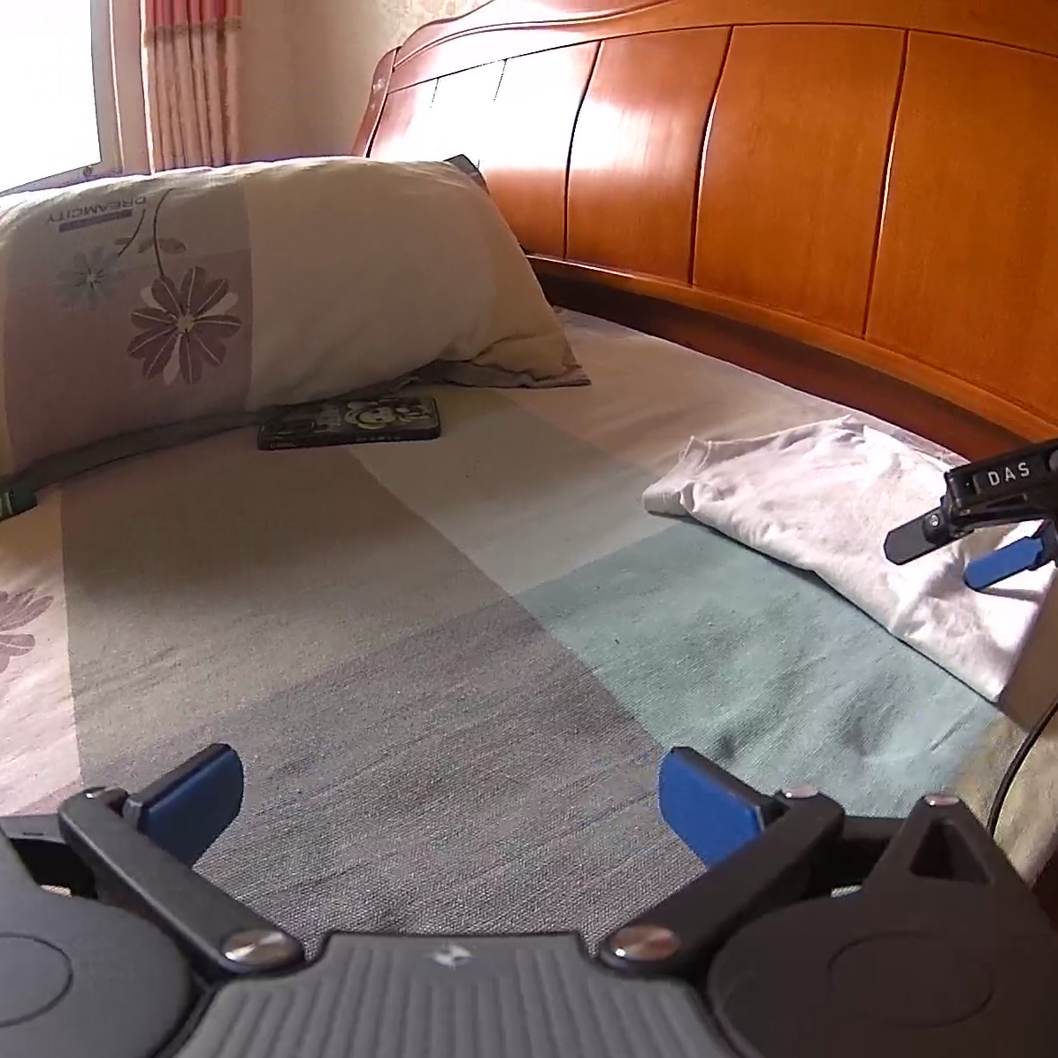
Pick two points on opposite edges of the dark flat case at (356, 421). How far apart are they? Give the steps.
Real size ≈ 16.2 cm
Edge pixels: (259, 428), (439, 416)
Apparent size = sqrt((439 - 259)^2 + (428 - 416)^2) = 180 px
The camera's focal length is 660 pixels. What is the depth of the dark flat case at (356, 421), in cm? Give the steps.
Distance from the camera = focal length * real size / apparent size = 660 * 16.2 / 180 = 59.4 cm
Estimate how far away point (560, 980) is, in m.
0.056
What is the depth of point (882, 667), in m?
0.287
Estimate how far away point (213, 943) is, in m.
0.061
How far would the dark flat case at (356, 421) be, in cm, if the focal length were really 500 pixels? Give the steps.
Distance from the camera = focal length * real size / apparent size = 500 * 16.2 / 180 = 45.0 cm
